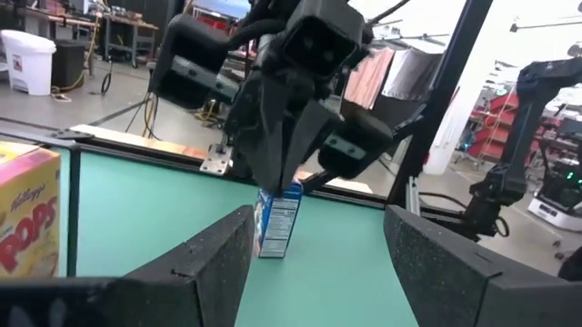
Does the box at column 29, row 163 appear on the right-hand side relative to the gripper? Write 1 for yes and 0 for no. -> 0
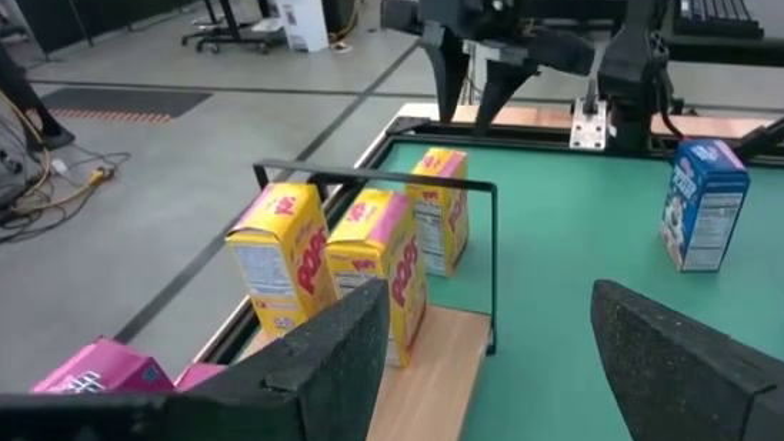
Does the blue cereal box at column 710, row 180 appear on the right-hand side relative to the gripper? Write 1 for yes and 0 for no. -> 1
